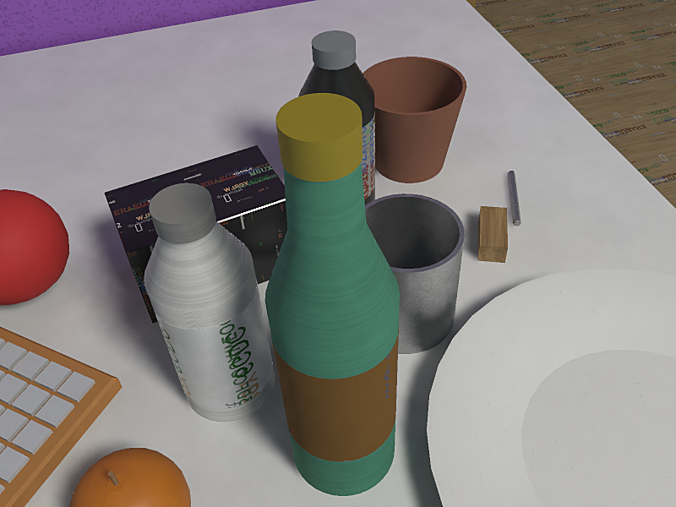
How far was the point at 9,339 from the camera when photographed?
1.476 feet

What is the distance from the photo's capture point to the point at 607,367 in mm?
425

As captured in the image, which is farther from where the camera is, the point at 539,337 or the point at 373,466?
the point at 539,337

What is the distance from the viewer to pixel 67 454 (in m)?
0.401

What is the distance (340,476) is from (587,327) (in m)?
0.194

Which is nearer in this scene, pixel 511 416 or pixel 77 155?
pixel 511 416

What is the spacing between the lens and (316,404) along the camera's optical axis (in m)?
0.313

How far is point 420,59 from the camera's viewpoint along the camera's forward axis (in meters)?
0.561

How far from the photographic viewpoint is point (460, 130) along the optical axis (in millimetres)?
616

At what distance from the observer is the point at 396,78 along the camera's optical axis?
1.871 feet

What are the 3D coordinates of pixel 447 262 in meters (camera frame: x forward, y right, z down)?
(0.393, 0.064, 0.005)

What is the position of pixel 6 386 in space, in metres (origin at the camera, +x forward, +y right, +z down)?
(0.420, -0.206, 0.083)

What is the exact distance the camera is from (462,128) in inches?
24.33

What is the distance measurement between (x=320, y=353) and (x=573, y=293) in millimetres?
235

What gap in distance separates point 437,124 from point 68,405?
32.4 centimetres

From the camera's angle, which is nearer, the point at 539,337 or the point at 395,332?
the point at 395,332

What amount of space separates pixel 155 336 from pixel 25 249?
0.336 ft
